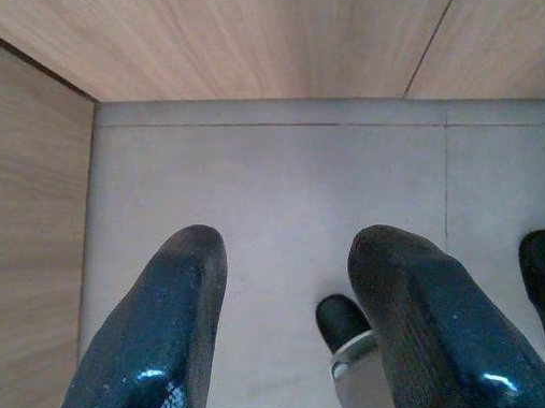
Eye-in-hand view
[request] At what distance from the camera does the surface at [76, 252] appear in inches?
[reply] About 25.3 in from the camera.
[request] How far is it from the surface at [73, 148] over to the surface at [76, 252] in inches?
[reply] I get 6.1 in.
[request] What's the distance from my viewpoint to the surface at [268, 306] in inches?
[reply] The camera is 25.4 in from the surface at [268, 306].
